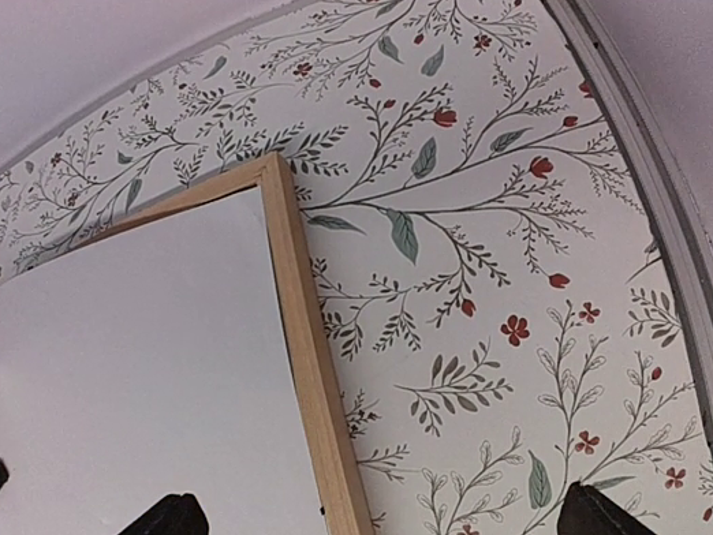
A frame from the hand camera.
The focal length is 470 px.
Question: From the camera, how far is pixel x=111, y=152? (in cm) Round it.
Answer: Depth: 40 cm.

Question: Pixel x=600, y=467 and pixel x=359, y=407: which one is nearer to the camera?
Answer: It looks like pixel x=600, y=467 is nearer.

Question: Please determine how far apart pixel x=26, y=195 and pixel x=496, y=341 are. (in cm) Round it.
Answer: That's roughly 51 cm.

